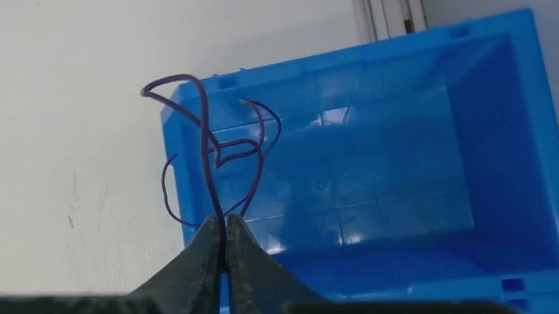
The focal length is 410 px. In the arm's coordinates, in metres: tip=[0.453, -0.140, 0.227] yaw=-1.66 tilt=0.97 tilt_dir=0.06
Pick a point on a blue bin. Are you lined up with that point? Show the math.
Blue bin: pixel (415, 203)
Where the gripper would land, going straight down: (274, 209)
Gap right in the image ≈ 0.115 m
Gap up in the image ≈ 0.005 m
Image right, in the arm's axes = (cos(yaw), sin(yaw)) = (cos(-1.66), sin(-1.66)) = (-0.089, -0.996)
Image up, in the arm's axes = (-sin(yaw), cos(yaw)) = (0.996, -0.089)
Move = gap right × image right + gap up × image up = 0.115 × (-0.089, -0.996) + 0.005 × (0.996, -0.089) = (-0.005, -0.115) m
Goal = tip + move = (0.453, -0.140) + (-0.005, -0.115) = (0.448, -0.255) m
Length of the move = √((-0.005)² + (-0.115)²) = 0.115 m
Lined up (within 0.02 m)? 0.115 ≥ 0.02, so no
